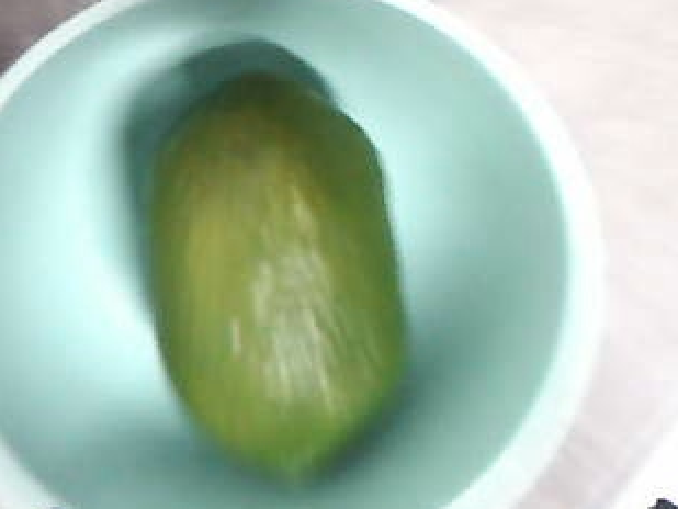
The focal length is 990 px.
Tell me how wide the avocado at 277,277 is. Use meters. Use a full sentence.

The width of the avocado at 277,277 is 0.048 meters.

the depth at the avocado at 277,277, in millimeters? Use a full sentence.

The avocado at 277,277 is at a depth of 184 millimeters.

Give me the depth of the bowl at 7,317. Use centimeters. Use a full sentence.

The distance from the camera to the bowl at 7,317 is 19.6 centimeters.

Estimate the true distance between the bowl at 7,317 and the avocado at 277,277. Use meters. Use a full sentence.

Between the bowl at 7,317 and the avocado at 277,277, the distance is 0.056 meters.

